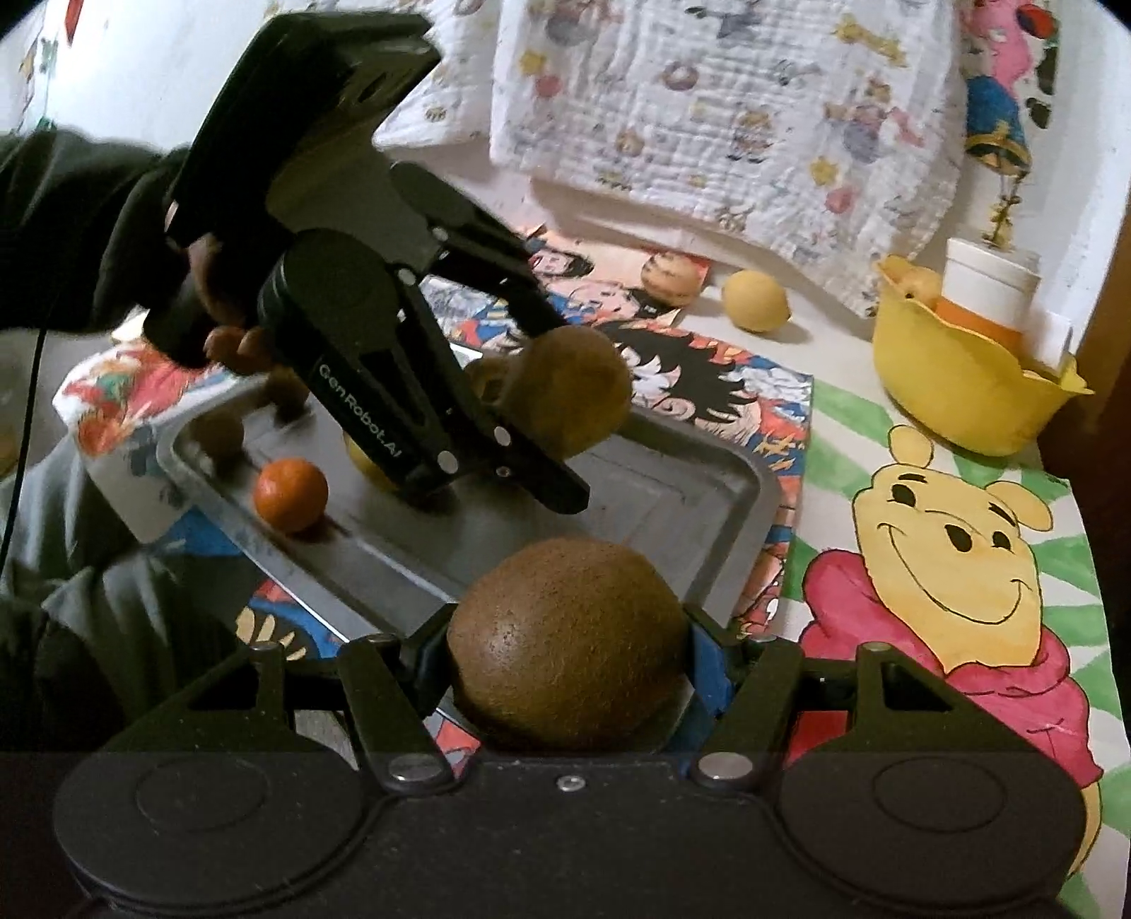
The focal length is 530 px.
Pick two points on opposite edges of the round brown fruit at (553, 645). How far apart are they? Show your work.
Physical size ≈ 5.4 cm
Edges: (449, 645), (686, 645)
Size in pixels = 686 − 449 = 237 px
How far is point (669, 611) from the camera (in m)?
0.121
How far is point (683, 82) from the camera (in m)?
0.391
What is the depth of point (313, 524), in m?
0.221
